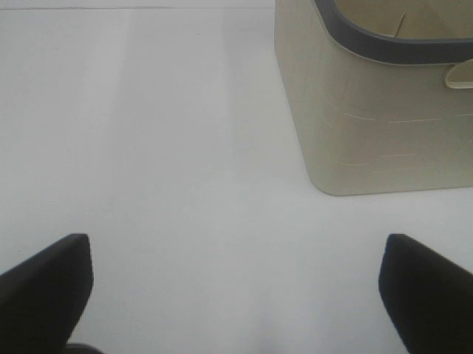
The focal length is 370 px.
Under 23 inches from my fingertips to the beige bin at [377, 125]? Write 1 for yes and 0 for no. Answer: 1
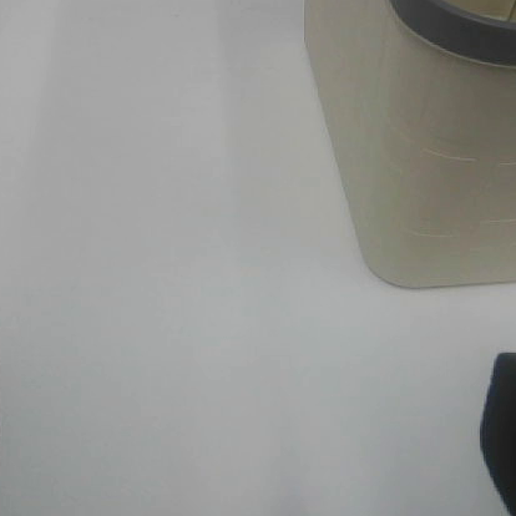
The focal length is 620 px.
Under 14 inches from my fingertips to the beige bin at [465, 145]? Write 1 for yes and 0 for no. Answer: 1
